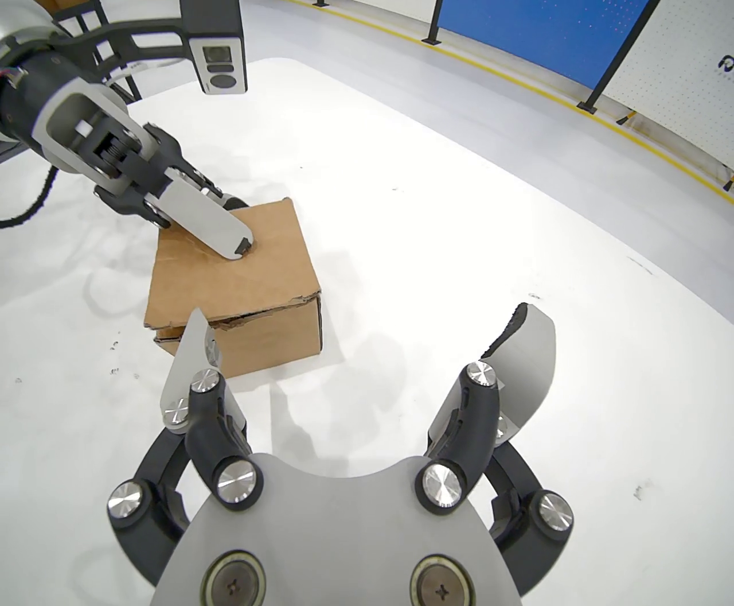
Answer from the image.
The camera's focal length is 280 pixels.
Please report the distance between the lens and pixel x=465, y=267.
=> 26.5 cm.
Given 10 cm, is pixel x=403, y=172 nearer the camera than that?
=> No.
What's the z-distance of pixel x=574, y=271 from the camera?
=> 27.0 cm.
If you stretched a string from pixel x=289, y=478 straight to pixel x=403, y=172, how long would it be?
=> 33.7 cm.
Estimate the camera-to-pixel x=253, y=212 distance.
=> 18.6 cm.
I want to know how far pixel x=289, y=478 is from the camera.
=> 6.1 cm.
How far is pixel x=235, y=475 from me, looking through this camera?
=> 5.9 cm.
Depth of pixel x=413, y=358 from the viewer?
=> 21.7 cm.
